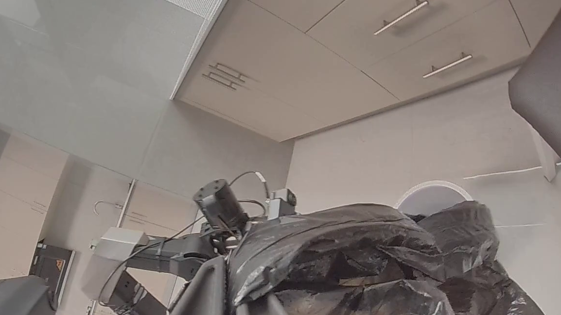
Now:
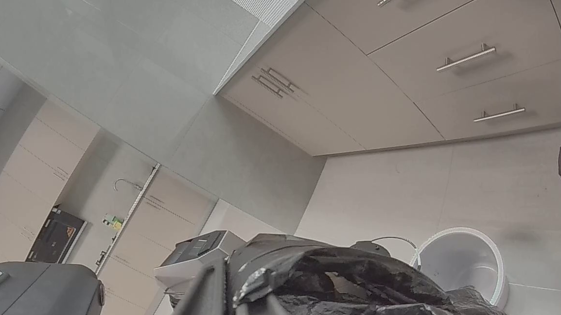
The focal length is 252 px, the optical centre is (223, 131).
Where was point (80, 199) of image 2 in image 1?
[63, 229]
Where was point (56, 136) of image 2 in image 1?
[27, 170]
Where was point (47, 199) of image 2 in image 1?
[31, 236]
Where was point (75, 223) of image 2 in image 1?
[63, 254]
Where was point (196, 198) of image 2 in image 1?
[178, 206]
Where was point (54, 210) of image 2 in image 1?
[39, 246]
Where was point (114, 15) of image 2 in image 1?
[61, 38]
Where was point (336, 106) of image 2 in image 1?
[289, 88]
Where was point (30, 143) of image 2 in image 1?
[2, 182]
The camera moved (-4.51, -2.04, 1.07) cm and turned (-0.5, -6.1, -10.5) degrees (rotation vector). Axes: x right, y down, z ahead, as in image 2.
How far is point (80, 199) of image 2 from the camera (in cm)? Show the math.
Match in image 1: (63, 229)
Lens distortion: too large to triangulate
Depth ≈ 265.9 cm
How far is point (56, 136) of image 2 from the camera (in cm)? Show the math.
Match in image 1: (27, 170)
Lens distortion: too large to triangulate
Depth ≈ 242.6 cm
